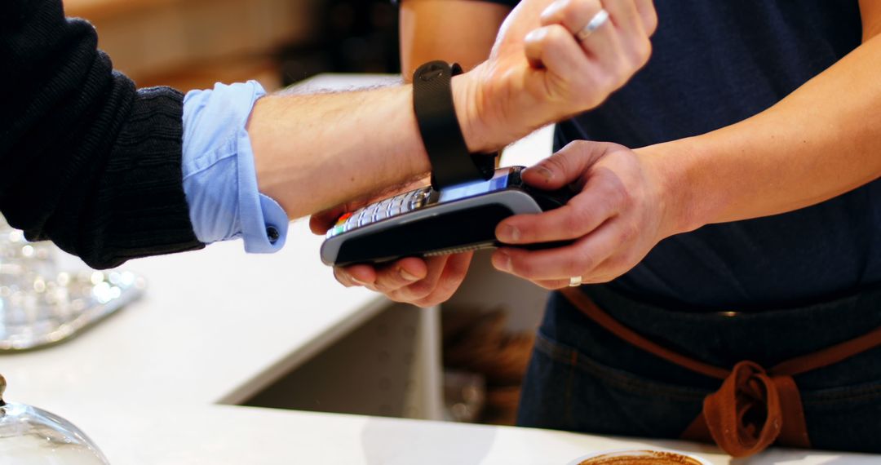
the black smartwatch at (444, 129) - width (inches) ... 1.0
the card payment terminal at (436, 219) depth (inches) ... 36.1
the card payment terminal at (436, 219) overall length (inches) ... 6.4
